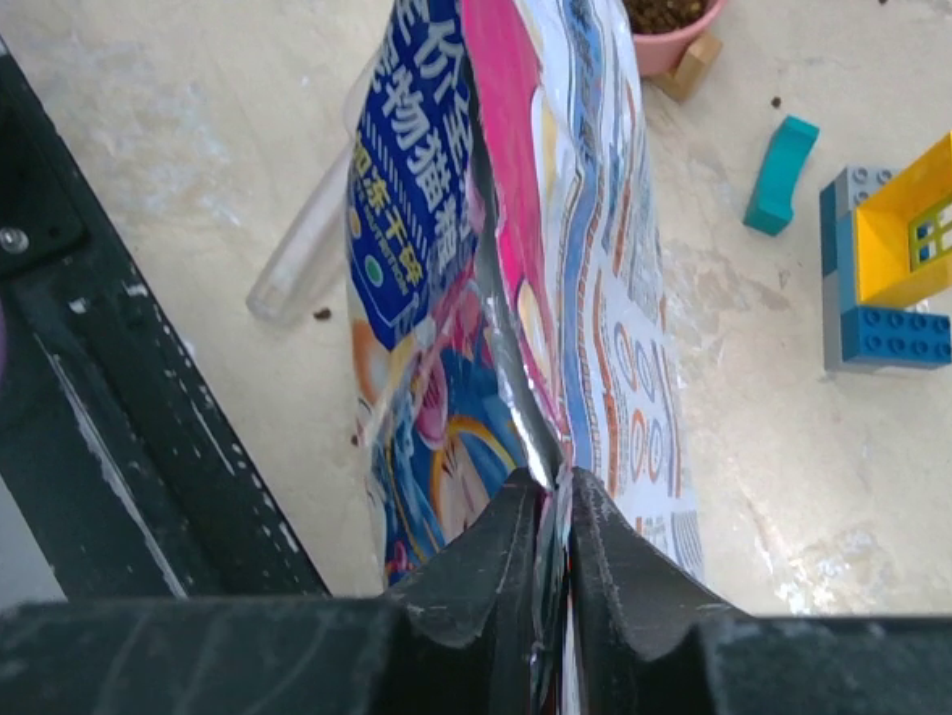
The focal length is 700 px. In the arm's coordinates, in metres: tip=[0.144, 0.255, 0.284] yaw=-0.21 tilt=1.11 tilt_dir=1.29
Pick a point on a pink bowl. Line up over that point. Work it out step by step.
Pink bowl: pixel (658, 47)
Where the gripper would land: (488, 577)
Gap right in the picture ≈ 0.093 m
Gap up in the picture ≈ 0.316 m
Picture right, in the arm's axes = (cos(yaw), sin(yaw)) = (cos(-0.21), sin(-0.21)) = (0.978, -0.208)
Picture up, in the arm's axes = (-sin(yaw), cos(yaw)) = (0.208, 0.978)
Move = gap right × picture right + gap up × picture up = 0.093 × (0.978, -0.208) + 0.316 × (0.208, 0.978) = (0.157, 0.290) m
Target = tip + move = (0.144, 0.255) + (0.157, 0.290) = (0.301, 0.545) m
Distance to move = √(0.157² + 0.290²) = 0.330 m
Lined up before moving (within 0.02 m)? 0.330 ≥ 0.02, so no
